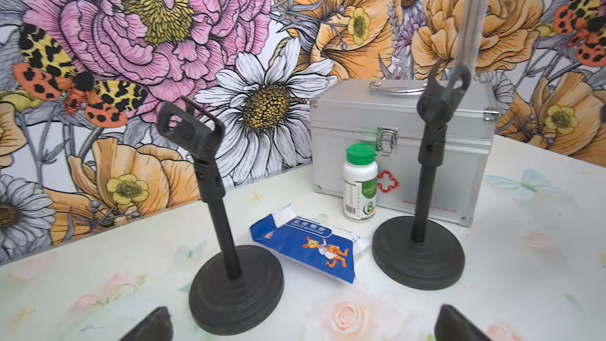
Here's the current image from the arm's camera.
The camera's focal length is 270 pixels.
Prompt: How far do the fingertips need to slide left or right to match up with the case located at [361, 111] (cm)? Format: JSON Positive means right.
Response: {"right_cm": 8.1}

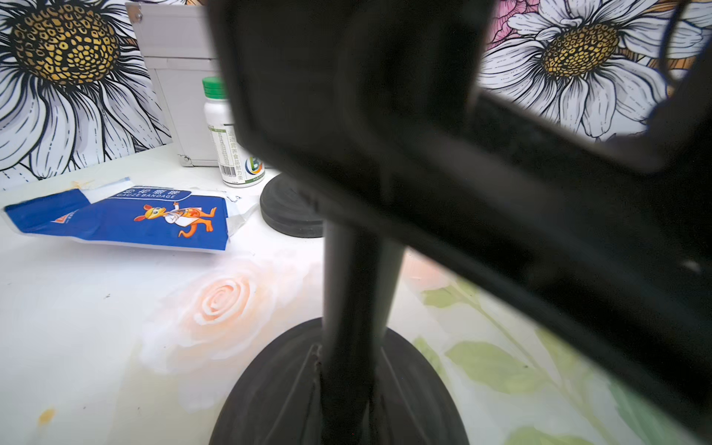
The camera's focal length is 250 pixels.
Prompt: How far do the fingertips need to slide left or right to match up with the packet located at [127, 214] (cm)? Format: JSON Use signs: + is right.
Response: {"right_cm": -17.4}

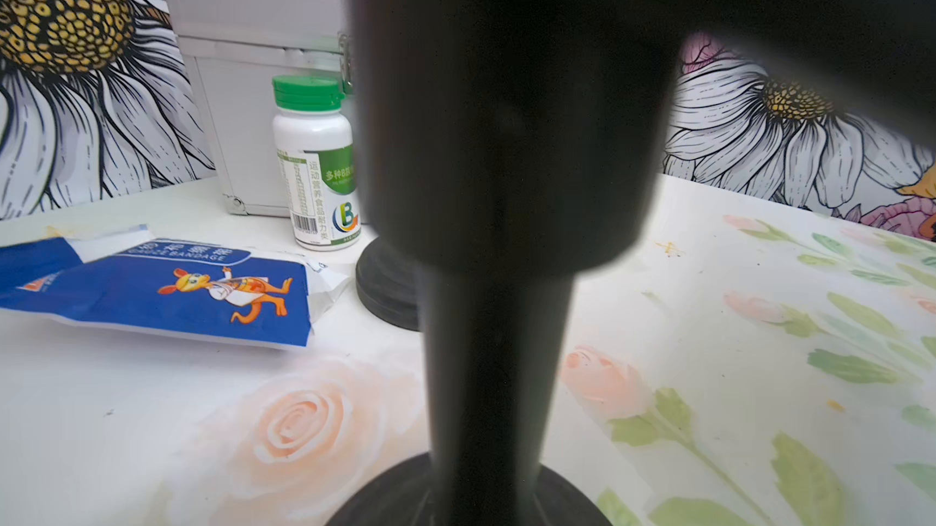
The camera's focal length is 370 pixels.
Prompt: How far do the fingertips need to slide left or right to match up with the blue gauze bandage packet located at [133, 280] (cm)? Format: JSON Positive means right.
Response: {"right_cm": -17.1}

